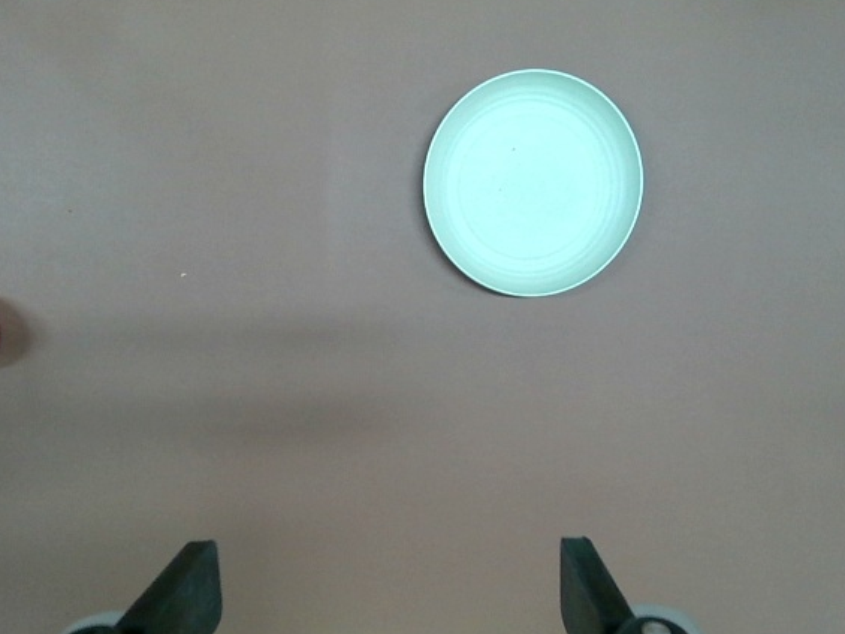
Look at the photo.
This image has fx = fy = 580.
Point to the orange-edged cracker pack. This image doesn't seem to have an orange-edged cracker pack in it.
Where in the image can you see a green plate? [533, 183]
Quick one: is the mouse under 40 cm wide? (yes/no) No mouse in view, so I can't say.
